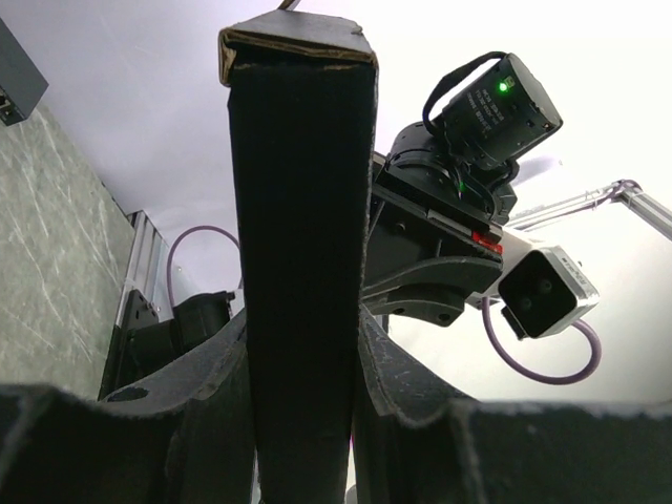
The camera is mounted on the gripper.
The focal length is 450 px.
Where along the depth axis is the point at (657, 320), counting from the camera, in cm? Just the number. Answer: 152.0
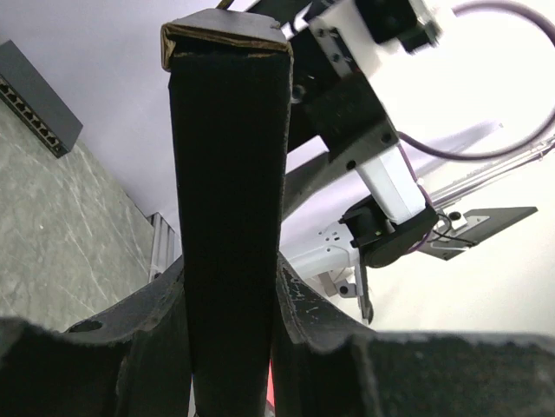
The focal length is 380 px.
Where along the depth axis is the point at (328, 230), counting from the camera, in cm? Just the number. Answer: 58.6
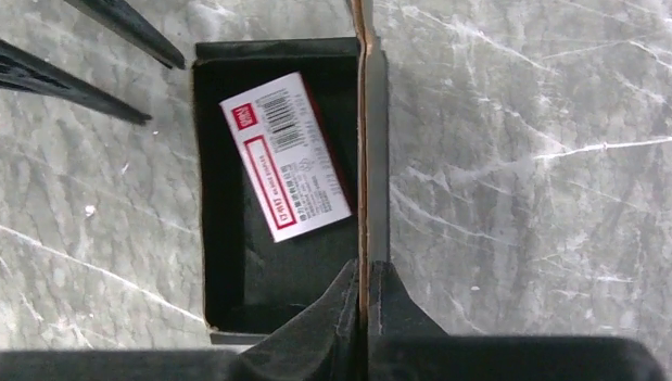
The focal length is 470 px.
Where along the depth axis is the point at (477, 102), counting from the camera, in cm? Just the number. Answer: 21.8
